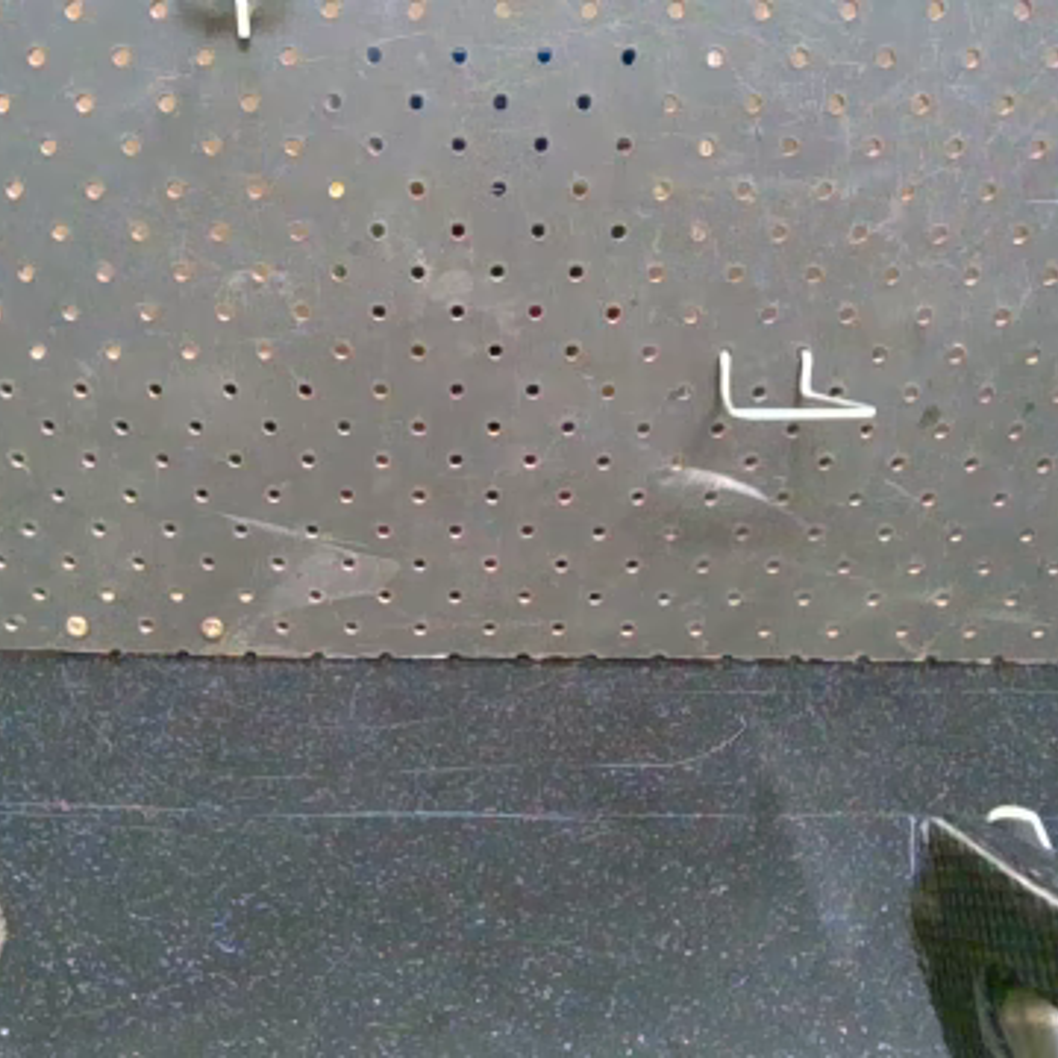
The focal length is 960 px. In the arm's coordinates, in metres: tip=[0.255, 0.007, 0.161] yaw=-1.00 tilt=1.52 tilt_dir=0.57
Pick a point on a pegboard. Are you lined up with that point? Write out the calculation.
Pegboard: pixel (86, 327)
Going straight down, the gripper lands: below the image
Error right in the image ≈ -0.131 m
Error up in the image ≈ 0.239 m
Image right, in the arm's axes = (cos(yaw), sin(yaw)) = (cos(-1.00), sin(-1.00)) = (0.540, -0.841)
Image up, in the arm's axes = (-sin(yaw), cos(yaw)) = (0.841, 0.540)
Move = error right · image right + error up · image up = -0.131 · (0.540, -0.841) + 0.239 · (0.841, 0.540) = (0.130, 0.239) m
Goal = tip + move = (0.255, 0.007) + (0.130, 0.239) = (0.385, 0.246) m
Length of the move = √(0.130² + 0.239²) = 0.272 m
Lined up (within 0.02 m)? 0.272 ≥ 0.02, so no
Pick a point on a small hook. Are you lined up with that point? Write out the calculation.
Small hook: pixel (839, 409)
Going straight down, the gripper lands: below the image
Error right in the image ≈ 0.122 m
Error up in the image ≈ 0.238 m
Image right, in the arm's axes = (cos(yaw), sin(yaw)) = (cos(-1.00), sin(-1.00)) = (0.540, -0.841)
Image up, in the arm's axes = (-sin(yaw), cos(yaw)) = (0.841, 0.540)
Move = error right · image right + error up · image up = 0.122 · (0.540, -0.841) + 0.238 · (0.841, 0.540) = (0.266, 0.026) m
Goal = tip + move = (0.255, 0.007) + (0.266, 0.026) = (0.521, 0.033) m
Length of the move = √(0.266² + 0.026²) = 0.267 m
Lined up (within 0.02 m)? 0.267 ≥ 0.02, so no
